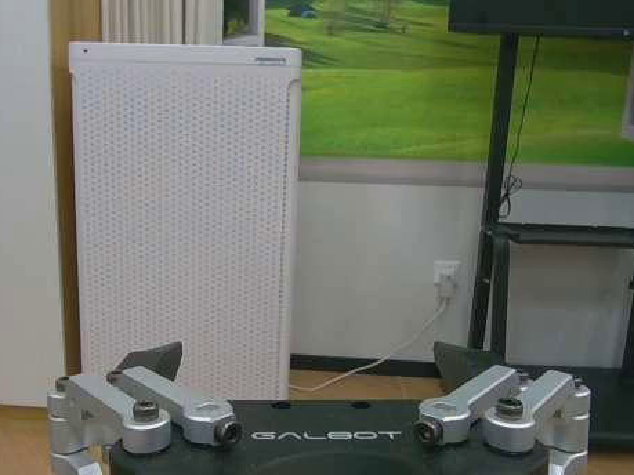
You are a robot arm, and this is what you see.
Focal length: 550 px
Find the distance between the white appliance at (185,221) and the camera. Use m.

About 1.32 m.

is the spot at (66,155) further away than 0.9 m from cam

Yes

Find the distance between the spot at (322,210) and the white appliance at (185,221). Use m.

It comes to 0.63 m.

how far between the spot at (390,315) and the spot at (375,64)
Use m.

Around 0.85 m.

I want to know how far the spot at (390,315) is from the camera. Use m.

About 1.93 m.

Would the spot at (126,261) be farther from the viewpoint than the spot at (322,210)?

No

